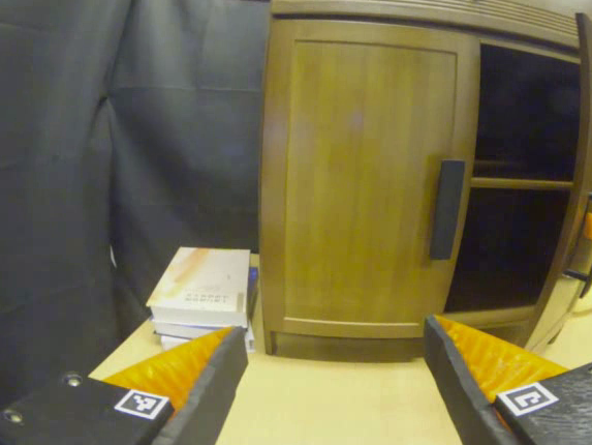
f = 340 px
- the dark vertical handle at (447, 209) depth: 404 mm
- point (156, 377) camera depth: 103 mm
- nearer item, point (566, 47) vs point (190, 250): point (566, 47)
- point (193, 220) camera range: 993 mm
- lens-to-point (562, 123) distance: 517 mm
